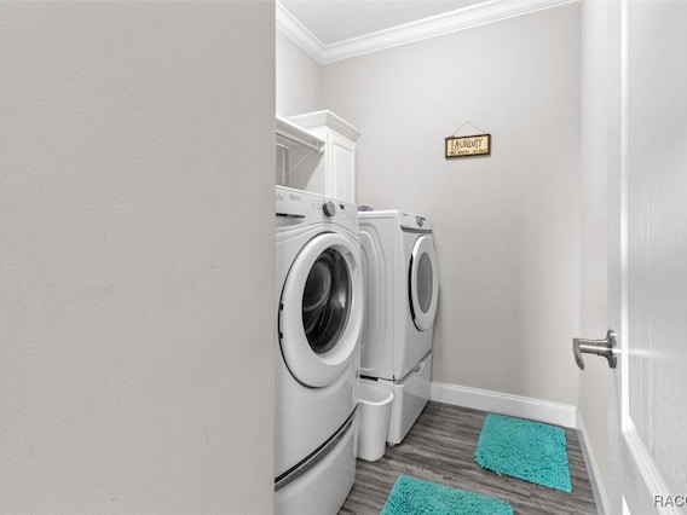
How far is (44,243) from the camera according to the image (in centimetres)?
40

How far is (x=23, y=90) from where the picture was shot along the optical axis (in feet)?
1.25

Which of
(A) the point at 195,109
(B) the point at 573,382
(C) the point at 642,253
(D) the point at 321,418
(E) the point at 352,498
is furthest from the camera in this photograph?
(B) the point at 573,382

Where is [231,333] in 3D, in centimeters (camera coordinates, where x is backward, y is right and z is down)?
(-64, -20, 13)

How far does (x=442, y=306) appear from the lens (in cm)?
246

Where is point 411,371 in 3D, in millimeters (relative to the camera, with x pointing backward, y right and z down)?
(-2081, 399, 663)

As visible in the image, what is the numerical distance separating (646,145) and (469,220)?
2014mm

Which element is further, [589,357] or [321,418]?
[589,357]

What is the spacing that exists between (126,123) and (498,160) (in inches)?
89.5

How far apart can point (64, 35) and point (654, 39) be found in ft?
2.20

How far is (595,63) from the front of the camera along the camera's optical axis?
5.03ft

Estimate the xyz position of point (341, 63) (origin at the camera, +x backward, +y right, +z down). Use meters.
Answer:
(-2.81, -0.01, -1.51)

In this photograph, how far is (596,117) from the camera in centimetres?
150

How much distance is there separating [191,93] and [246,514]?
2.44 feet

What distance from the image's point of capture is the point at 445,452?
1.82 m

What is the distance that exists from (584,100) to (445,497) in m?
2.05

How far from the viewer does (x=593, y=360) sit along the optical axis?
1534mm

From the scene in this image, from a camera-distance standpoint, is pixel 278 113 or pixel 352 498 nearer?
pixel 352 498

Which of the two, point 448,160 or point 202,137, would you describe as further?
point 448,160

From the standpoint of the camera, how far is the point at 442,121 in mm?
2458

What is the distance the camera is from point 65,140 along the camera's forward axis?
0.42m

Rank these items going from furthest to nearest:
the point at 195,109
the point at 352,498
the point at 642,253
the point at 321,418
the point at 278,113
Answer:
1. the point at 278,113
2. the point at 352,498
3. the point at 321,418
4. the point at 195,109
5. the point at 642,253

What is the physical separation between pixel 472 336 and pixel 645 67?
2.15m
